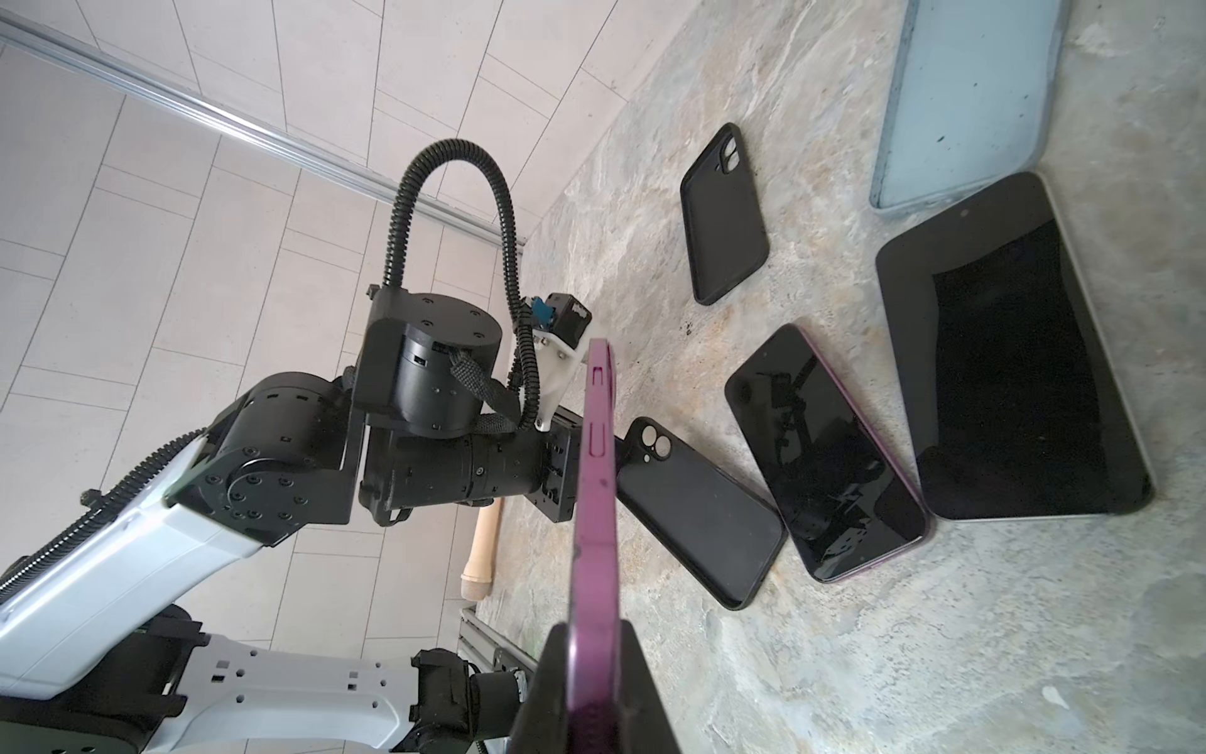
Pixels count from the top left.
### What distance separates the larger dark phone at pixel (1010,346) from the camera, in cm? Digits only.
18.8

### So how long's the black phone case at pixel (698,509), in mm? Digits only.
170

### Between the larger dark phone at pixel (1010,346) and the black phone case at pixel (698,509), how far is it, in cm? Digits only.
20.3

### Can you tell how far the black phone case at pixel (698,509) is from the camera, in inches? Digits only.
13.1

